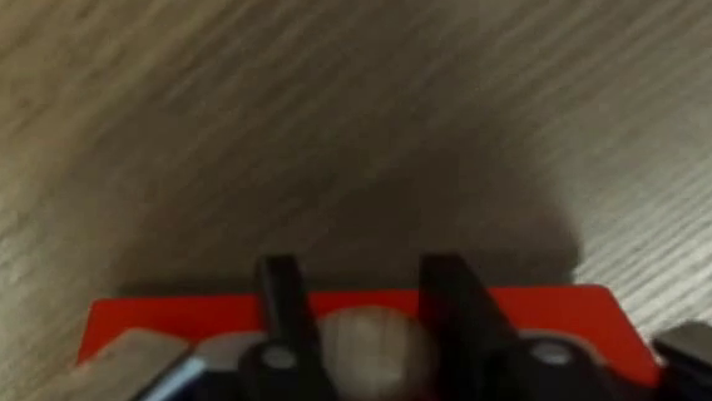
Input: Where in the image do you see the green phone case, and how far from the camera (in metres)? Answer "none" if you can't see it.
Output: none
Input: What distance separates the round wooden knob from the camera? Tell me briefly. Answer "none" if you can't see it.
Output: About 0.166m from the camera.
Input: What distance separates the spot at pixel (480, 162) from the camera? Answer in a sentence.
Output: Its depth is about 0.208m.
